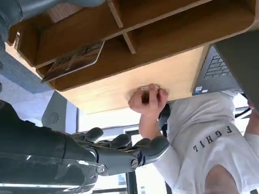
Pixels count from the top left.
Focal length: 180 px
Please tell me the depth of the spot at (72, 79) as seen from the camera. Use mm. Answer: About 187 mm.
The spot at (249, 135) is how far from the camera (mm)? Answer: About 815 mm.
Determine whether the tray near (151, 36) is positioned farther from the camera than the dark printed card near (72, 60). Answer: Yes.
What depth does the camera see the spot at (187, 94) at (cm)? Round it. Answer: About 59 cm.
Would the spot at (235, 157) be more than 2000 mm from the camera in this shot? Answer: No.
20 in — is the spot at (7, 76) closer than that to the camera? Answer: No.
